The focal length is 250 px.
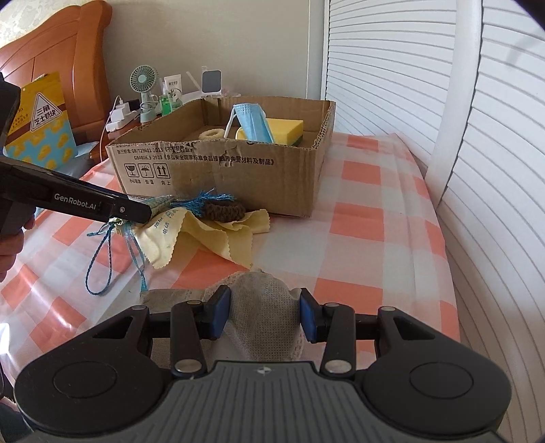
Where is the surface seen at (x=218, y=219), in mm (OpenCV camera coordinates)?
(-41, -13, 227)

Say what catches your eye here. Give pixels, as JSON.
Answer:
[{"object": "yellow bag", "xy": [41, 119]}, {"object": "grey mesh cloth", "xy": [264, 300]}, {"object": "bed headboard", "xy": [51, 51]}]

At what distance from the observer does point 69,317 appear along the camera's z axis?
16.8 cm

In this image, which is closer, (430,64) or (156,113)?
(430,64)

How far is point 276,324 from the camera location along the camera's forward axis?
0.12m

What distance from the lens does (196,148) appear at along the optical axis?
0.23m

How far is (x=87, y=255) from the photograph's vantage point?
0.23 meters

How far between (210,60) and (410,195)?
0.92 m

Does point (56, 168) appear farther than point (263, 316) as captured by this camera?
Yes

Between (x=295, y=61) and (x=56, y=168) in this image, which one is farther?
(x=295, y=61)

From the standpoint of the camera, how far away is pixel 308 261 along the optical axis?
0.706ft

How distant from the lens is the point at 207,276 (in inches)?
8.14

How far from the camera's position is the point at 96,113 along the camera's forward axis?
69.5cm

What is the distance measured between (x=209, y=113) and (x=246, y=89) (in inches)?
23.47

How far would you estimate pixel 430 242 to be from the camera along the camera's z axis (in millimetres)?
222

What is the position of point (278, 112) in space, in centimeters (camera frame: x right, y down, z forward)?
(2.5, -21.4, 41.3)

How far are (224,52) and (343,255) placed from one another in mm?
963
